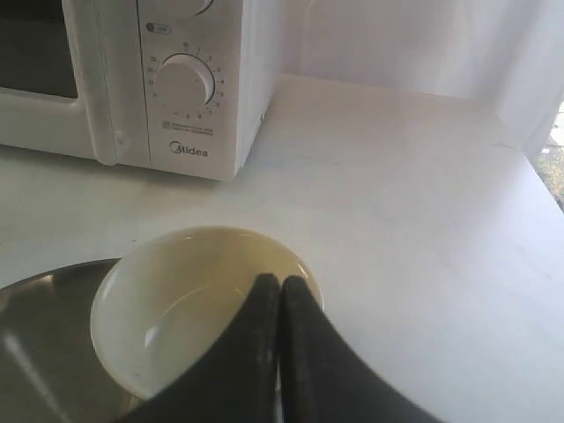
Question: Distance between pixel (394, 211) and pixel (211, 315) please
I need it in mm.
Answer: Approximately 227 millimetres

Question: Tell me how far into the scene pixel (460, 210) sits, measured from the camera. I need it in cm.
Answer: Approximately 45.6 centimetres

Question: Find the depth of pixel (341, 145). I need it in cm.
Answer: Approximately 55.8 centimetres

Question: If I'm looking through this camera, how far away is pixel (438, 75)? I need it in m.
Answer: Approximately 0.757 metres

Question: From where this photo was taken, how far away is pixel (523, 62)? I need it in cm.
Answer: Approximately 72.5 centimetres

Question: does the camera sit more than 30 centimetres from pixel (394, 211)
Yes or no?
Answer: Yes

